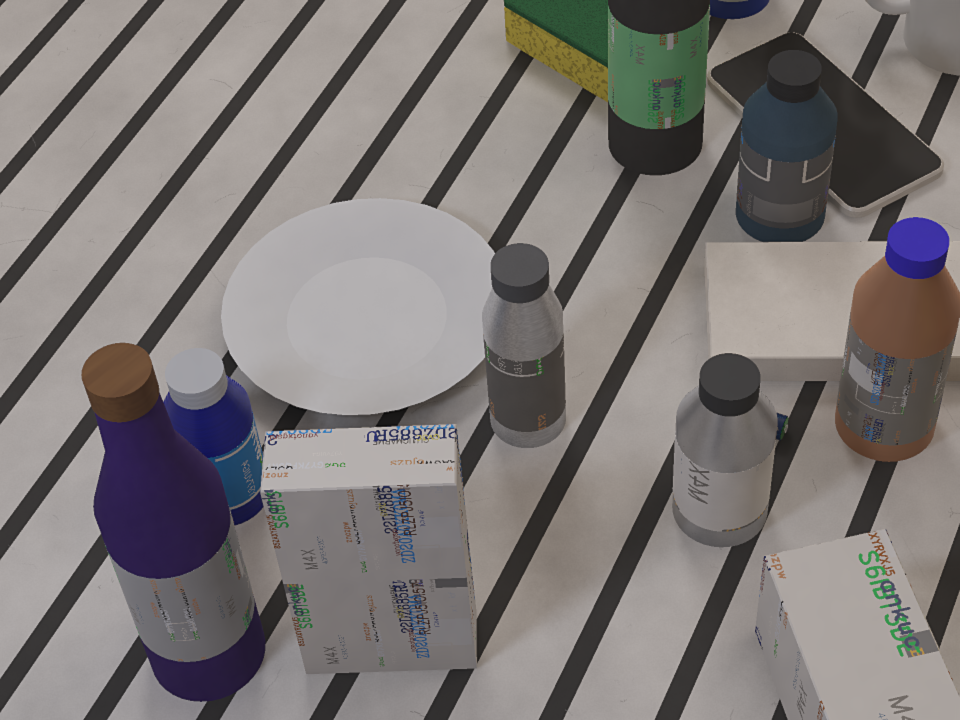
**From the camera, how far is the point at (204,330)?**
Maybe 110.4cm.

**What depth does the camera see the bottle at (786,152) at?**
Roughly 106.2cm.

**Estimate the distance from the camera to the plate at (360,306).**
Close to 110.4cm.

**Estimate how far from the lens the point at (442,109) is.**
121.5cm from the camera.

**Distance from camera to the point at (811,107): does it exceed 200cm? Reply YES or NO.**
NO.

**What's the depth of the point at (792,287) in this frame?**
Its depth is about 107.1cm.

**In this picture, how far from the camera is the point at (504,347)?**
97.2cm from the camera.

